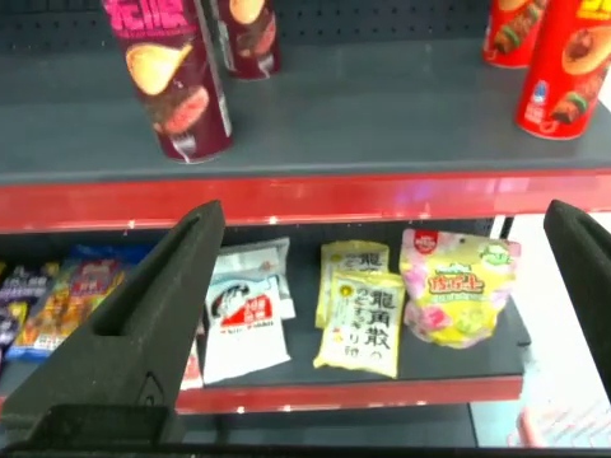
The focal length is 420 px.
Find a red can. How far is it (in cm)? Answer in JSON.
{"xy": [575, 70], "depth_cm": 34.1}
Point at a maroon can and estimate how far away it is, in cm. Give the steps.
Location: (180, 76)
Edge pixels: (135, 87), (210, 58)
Span in pixels = sqrt((210 - 135)^2 + (87 - 58)^2) = 80 px
Real span ≈ 6.1 cm
Distance from the camera = focal length * real span / span in pixels = 420 * 6.1 / 80 = 32.0 cm
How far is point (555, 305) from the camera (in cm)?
131.7
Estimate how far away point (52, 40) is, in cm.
56.0
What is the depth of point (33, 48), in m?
0.568
